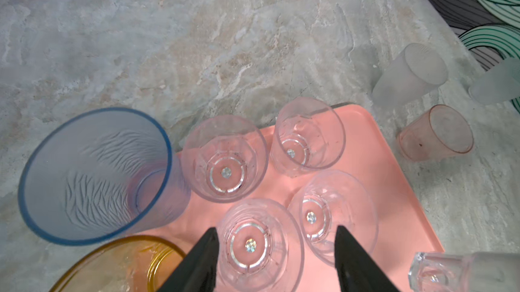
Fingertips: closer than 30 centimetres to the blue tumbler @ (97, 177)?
Yep
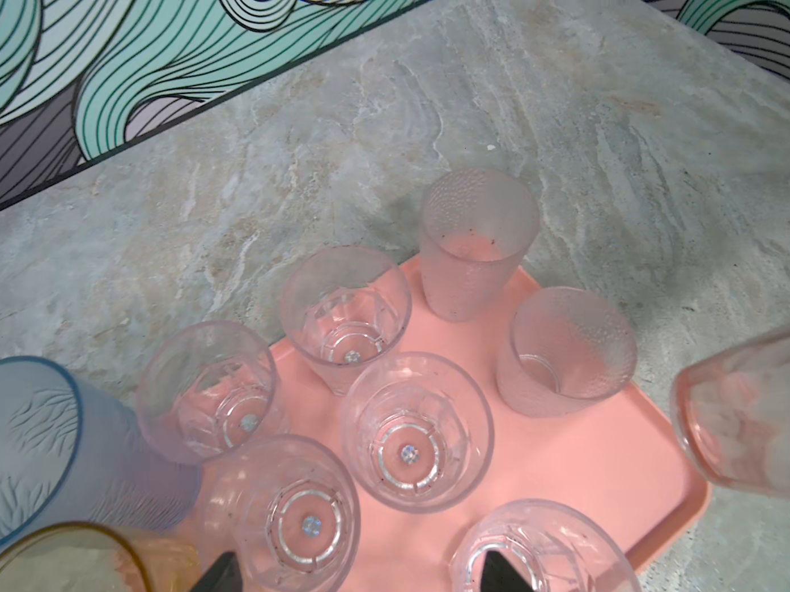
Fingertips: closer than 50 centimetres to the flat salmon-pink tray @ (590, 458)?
Yep
